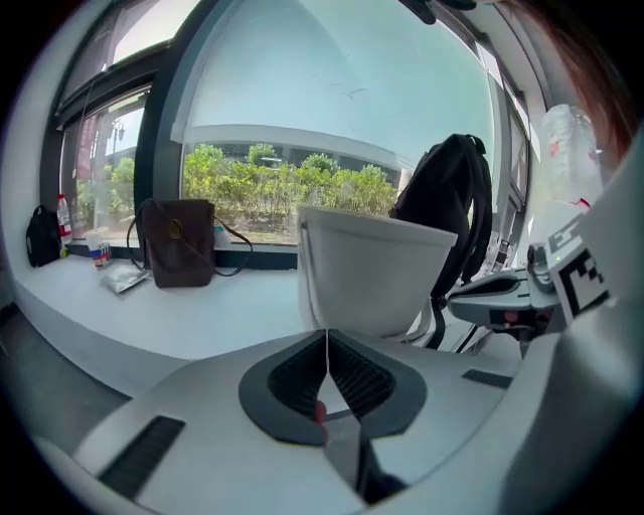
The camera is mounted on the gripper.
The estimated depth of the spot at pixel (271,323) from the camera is 239 millimeters.
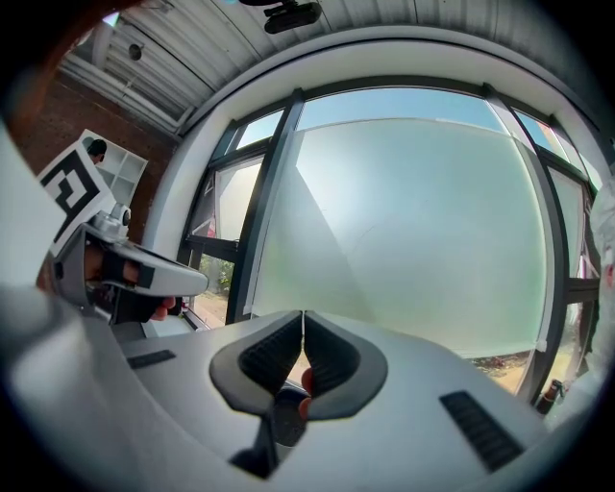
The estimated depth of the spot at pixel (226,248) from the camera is 822 millimeters.
